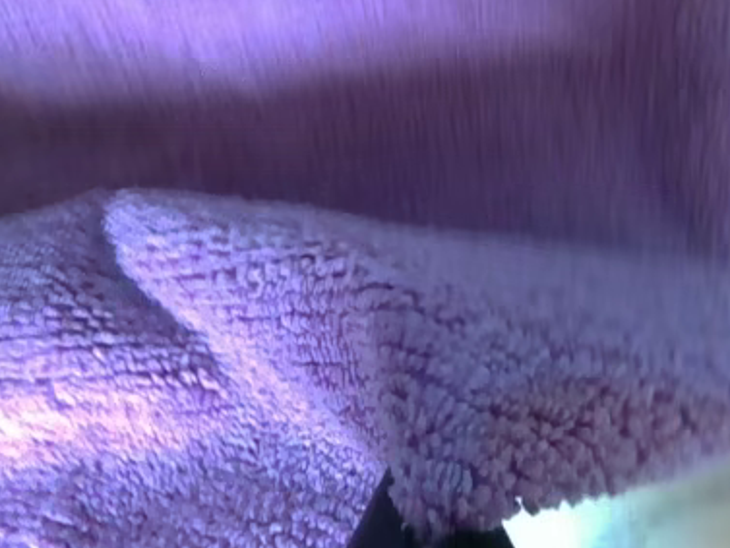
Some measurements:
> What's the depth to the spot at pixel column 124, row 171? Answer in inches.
7.7
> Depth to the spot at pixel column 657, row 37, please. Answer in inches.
5.5
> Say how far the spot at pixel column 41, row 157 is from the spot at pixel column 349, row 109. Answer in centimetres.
10.3
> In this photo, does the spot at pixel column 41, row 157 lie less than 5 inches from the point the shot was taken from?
no
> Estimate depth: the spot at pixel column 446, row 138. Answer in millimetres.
162
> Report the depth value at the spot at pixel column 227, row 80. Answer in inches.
7.0
